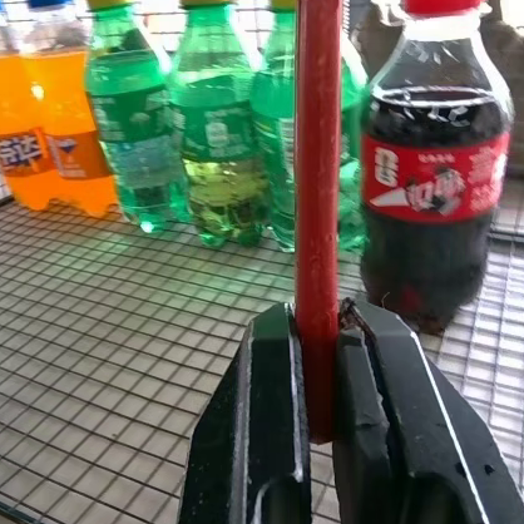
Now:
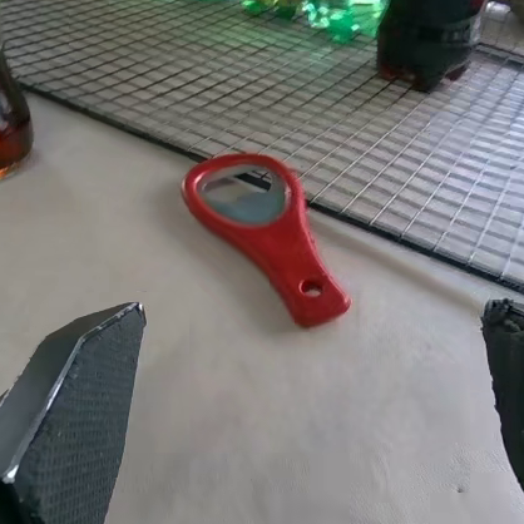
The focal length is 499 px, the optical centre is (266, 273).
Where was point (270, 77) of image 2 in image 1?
hidden
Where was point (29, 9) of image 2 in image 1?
out of view
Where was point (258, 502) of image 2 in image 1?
out of view
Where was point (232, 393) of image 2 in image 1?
out of view
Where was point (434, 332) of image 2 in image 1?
out of view
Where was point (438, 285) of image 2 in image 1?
out of view
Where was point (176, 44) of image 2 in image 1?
[129, 328]
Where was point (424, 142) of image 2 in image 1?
hidden
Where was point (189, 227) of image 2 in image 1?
out of view
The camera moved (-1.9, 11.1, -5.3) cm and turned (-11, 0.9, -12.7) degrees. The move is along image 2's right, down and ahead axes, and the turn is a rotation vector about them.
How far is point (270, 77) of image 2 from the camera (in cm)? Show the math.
Same point in image 1: hidden, so can't triangulate
Estimated depth: about 30.0 cm
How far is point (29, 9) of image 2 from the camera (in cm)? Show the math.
Same point in image 1: out of view, so can't triangulate
Estimated depth: about 34.6 cm
